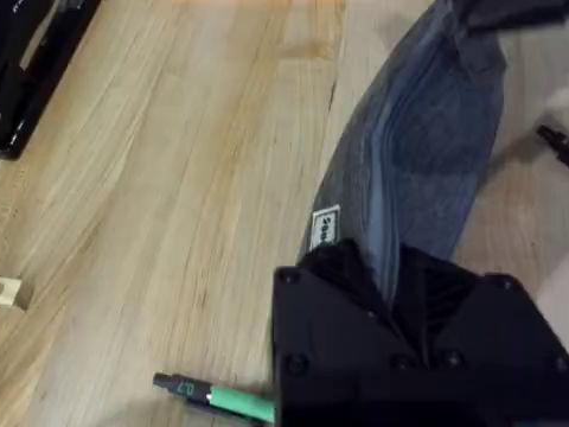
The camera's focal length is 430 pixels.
distance from camera to pixel (211, 333)? Use a full sentence.
The picture puts pixel (211, 333) at a depth of 25 cm.
how far away is pixel (192, 373) from the camera in this shot
Use a full sentence.
The distance between the lens and pixel (192, 373) is 24 cm.
Let me check the distance from pixel (376, 212) to pixel (192, 373). Use a full sentence.
Taking depth into account, pixel (376, 212) and pixel (192, 373) are 14 cm apart.
What depth would a depth sensor at the camera report for pixel (11, 180)? Use a full sentence.
The depth at pixel (11, 180) is 30 cm.
Looking at this photo, is pixel (193, 151) or pixel (376, 212) farther from where the picture was taken? Use a full sentence.
Comparing how far pixel (193, 151) and pixel (376, 212) are from the camera, the farther is pixel (193, 151).
